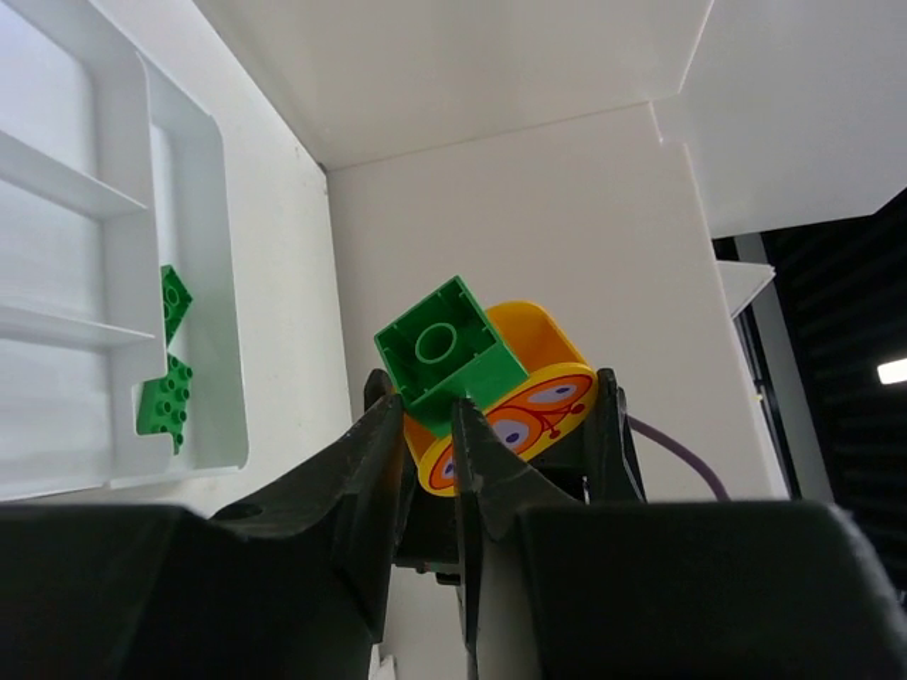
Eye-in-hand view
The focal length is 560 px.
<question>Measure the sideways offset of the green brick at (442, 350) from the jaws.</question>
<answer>right 2 mm</answer>
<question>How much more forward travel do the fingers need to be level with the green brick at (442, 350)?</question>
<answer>18 mm</answer>
